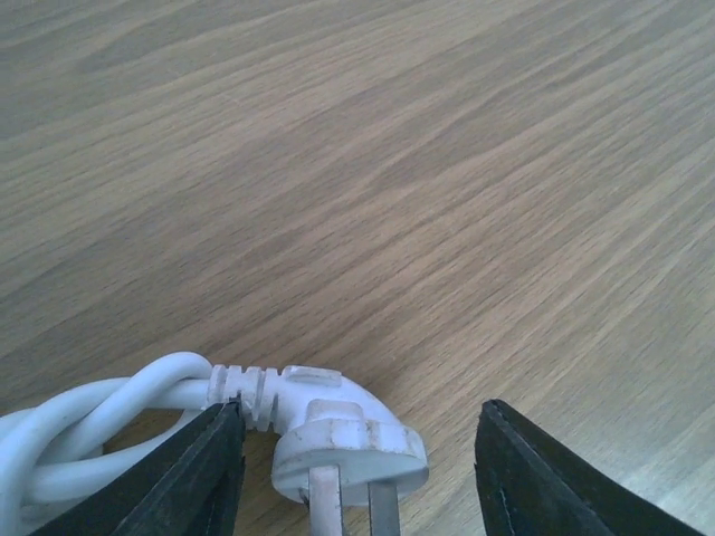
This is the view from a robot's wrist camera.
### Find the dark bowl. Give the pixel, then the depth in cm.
not in view

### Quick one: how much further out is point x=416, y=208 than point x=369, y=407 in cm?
3.5

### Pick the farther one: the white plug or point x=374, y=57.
point x=374, y=57

